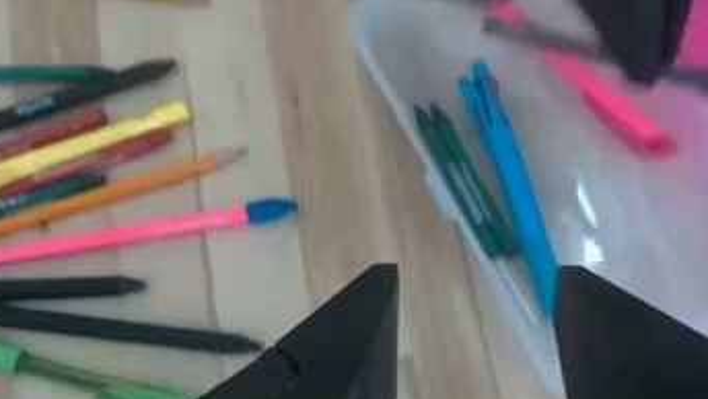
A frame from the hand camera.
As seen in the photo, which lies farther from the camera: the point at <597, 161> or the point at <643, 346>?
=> point at <597, 161>
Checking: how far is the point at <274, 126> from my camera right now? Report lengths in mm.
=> 348
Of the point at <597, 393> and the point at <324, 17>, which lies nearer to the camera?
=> point at <597, 393>
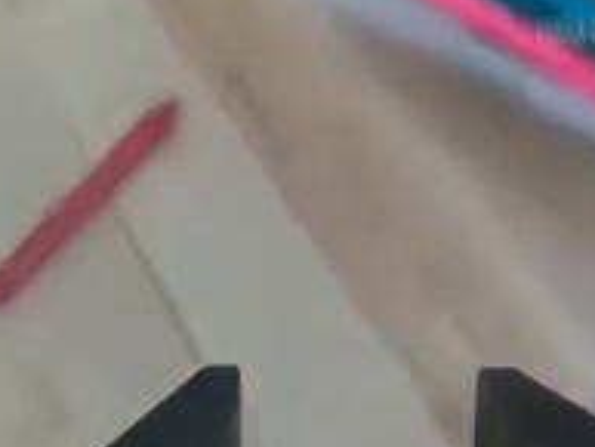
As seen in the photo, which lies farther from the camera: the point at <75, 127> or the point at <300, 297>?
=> point at <75, 127>
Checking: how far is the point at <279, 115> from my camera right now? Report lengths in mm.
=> 310
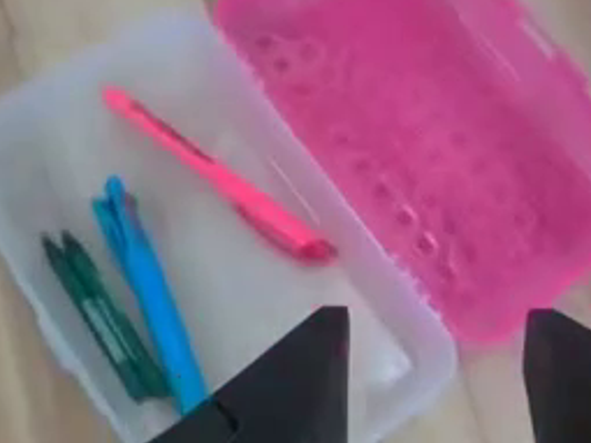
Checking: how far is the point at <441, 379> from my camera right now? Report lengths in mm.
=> 314
